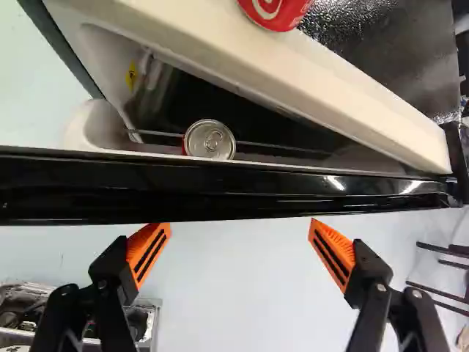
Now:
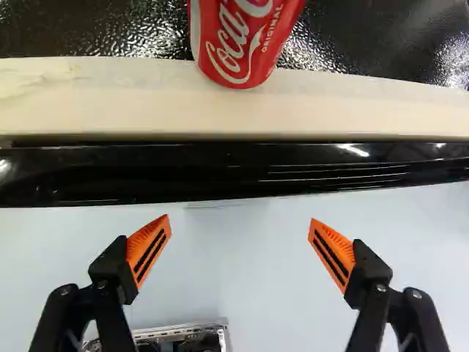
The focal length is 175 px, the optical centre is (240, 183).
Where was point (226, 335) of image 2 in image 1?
[156, 316]
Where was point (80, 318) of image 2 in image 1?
on the gripper
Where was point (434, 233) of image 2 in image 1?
hidden
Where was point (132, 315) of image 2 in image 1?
[58, 273]
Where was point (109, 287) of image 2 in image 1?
on the gripper
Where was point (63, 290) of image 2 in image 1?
on the gripper
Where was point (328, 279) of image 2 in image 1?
[271, 288]
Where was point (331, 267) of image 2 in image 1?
on the gripper
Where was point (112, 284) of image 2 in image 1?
on the gripper
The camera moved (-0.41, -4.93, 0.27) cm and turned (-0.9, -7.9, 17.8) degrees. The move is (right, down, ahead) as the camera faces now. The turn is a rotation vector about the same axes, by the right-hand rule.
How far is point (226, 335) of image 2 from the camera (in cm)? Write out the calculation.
Same point in image 1: (156, 316)
Lens distortion: small
With the camera's turn undone = (156, 316) rotated by (0.9, 7.9, -17.8) degrees = (225, 322)
Parallax in y = 322 − 335 = -13 px
Pixels from centre = 322 − 183 = 139 px
Depth = (focal length × move down − pixels from centre × move ahead) / parallax = (175 × (-4.93) − 139 × 0.27) / (-13) = (-862.75 − 37.53) / (-13) = -900.28 / (-13) = 69.3 cm
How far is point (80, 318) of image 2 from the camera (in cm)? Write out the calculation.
Same point in image 1: it moves with the camera, so can't triangulate
Depth ≈ 10.1 cm
